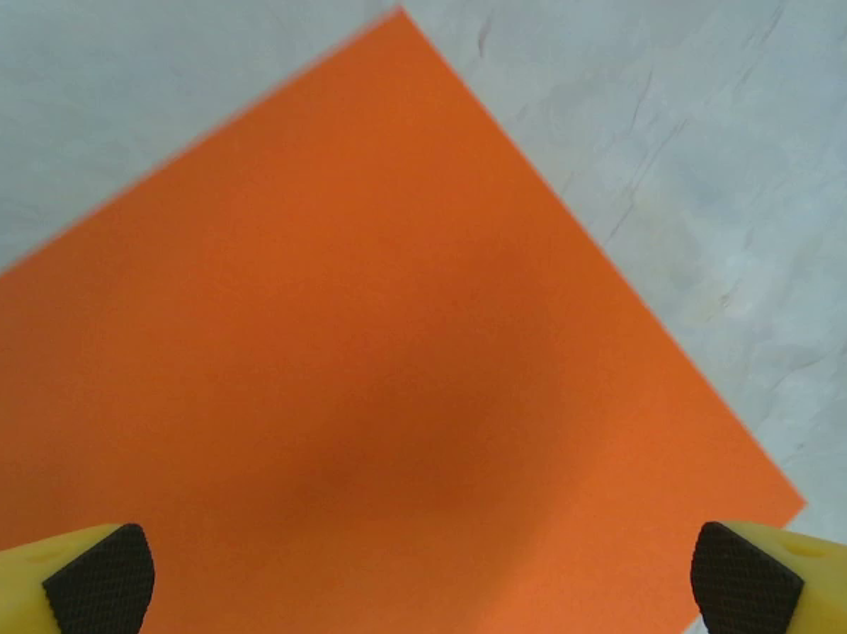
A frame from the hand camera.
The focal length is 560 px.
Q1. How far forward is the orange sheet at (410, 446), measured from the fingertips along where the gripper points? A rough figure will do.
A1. 53 millimeters

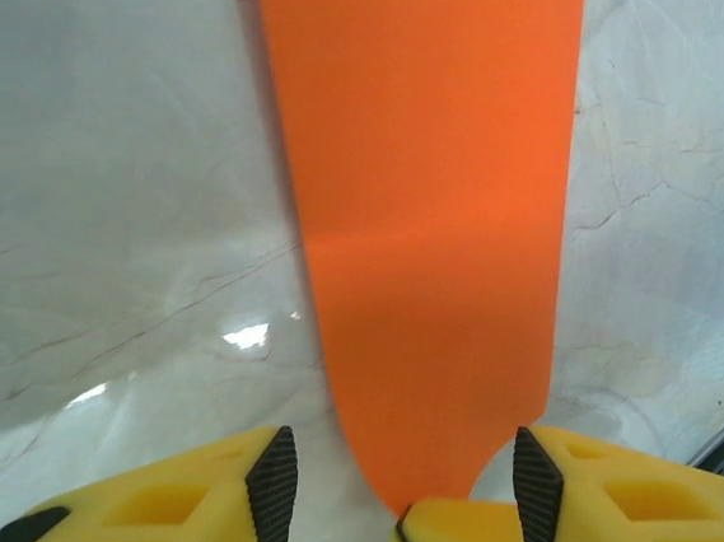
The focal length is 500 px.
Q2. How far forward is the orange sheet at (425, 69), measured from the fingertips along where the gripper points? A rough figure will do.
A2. 65 millimeters

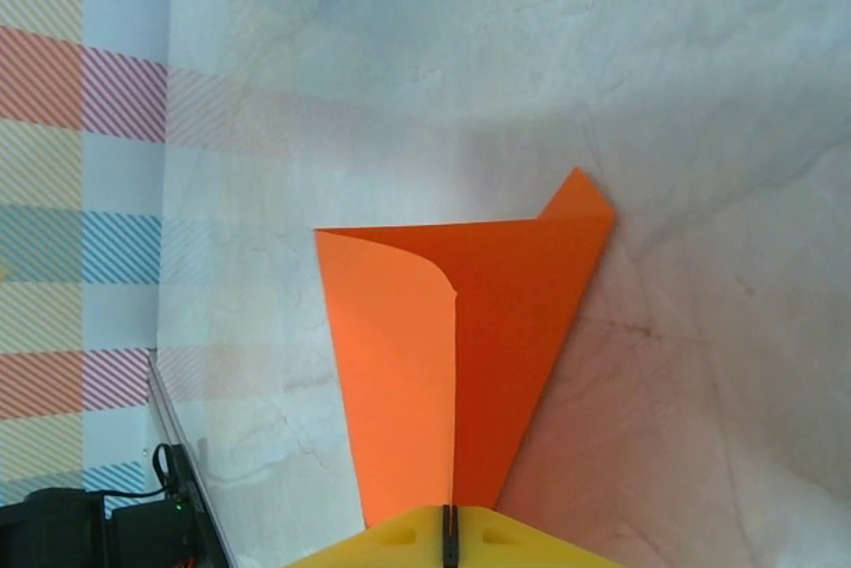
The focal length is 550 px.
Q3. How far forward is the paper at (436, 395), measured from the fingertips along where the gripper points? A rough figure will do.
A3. 54 millimeters

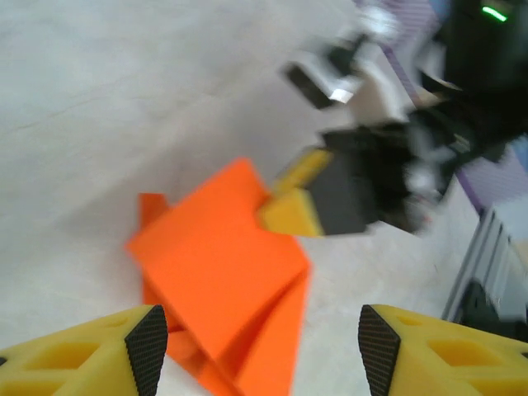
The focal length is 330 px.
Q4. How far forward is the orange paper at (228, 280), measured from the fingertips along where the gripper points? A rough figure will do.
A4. 93 millimeters

